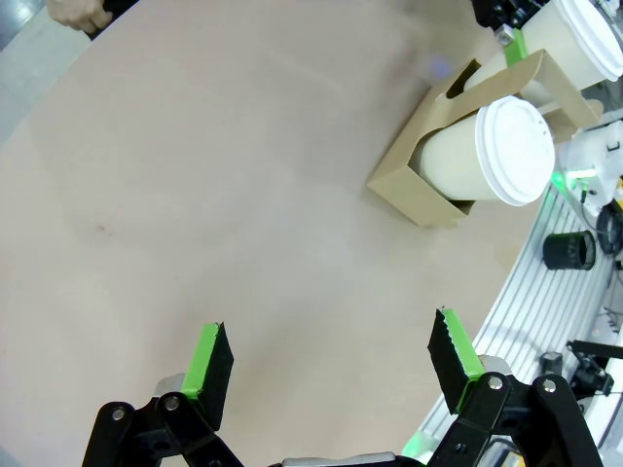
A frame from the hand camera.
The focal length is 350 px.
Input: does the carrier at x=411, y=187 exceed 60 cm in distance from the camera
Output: No.
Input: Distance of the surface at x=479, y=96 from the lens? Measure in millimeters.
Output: 254 mm.
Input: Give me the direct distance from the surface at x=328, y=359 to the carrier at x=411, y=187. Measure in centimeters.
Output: 20.2 cm.
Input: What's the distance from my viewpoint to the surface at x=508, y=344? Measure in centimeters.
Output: 60.9 cm.
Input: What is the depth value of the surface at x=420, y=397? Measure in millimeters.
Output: 396 mm.
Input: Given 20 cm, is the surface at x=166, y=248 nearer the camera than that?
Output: No.
